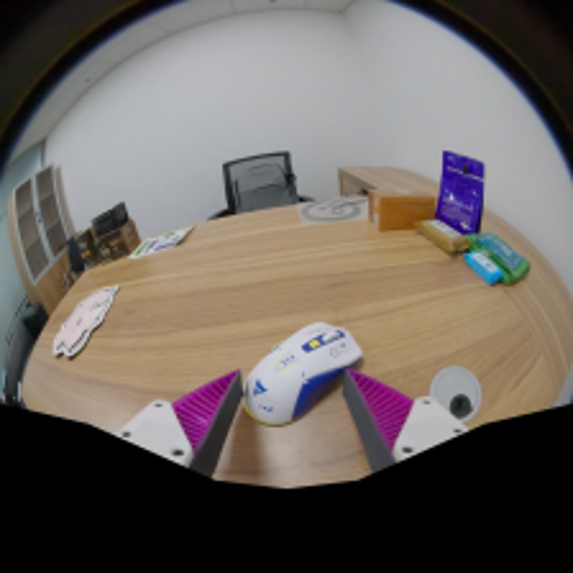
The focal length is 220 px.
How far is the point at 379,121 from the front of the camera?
130.2 cm

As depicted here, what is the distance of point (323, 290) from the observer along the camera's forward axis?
0.30m

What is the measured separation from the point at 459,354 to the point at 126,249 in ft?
2.71

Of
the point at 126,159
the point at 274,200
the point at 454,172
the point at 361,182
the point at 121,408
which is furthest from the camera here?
the point at 126,159

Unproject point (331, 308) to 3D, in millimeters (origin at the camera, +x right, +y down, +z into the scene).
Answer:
(55, 28, 275)

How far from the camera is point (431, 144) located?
887 millimetres

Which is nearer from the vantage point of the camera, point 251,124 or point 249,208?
point 249,208

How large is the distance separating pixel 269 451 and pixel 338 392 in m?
0.08

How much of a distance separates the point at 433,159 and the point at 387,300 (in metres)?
1.23

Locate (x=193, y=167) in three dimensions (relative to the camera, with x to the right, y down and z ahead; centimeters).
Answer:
(-74.0, -93.5, 147.7)

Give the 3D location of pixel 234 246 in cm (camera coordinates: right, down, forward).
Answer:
(-11.3, -8.4, 46.6)

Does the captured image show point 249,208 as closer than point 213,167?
Yes

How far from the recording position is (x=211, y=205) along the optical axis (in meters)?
1.68

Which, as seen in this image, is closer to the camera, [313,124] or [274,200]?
[274,200]

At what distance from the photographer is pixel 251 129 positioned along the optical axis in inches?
53.07

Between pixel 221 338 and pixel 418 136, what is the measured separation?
153.3 centimetres

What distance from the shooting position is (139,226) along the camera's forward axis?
1695mm

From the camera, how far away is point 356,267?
0.34 m

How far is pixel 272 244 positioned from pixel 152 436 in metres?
0.41

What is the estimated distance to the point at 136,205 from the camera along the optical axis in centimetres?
158.0

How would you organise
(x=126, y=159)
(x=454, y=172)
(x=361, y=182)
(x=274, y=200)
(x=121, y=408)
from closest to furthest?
1. (x=121, y=408)
2. (x=454, y=172)
3. (x=361, y=182)
4. (x=274, y=200)
5. (x=126, y=159)

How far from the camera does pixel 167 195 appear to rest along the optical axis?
1581 mm

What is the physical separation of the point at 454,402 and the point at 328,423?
0.12m
